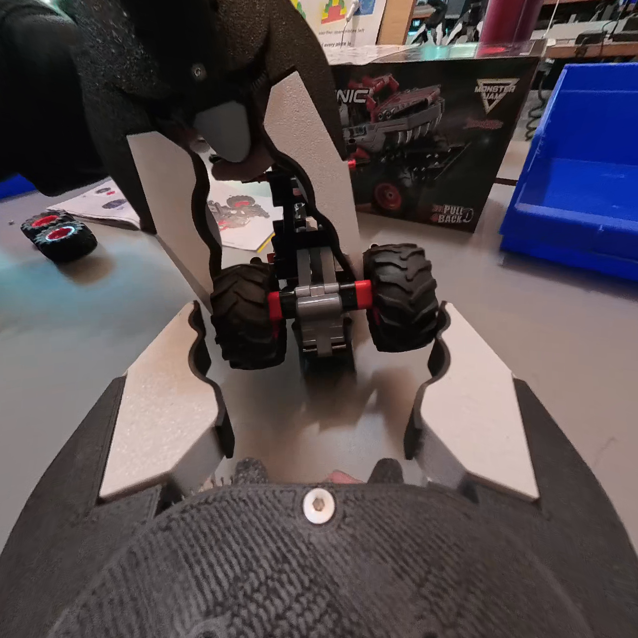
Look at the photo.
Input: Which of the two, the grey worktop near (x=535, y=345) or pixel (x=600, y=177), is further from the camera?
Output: Farther: pixel (x=600, y=177)
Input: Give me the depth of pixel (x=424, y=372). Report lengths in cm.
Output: Estimated at 19.1 cm.
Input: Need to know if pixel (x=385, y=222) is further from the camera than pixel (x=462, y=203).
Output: yes
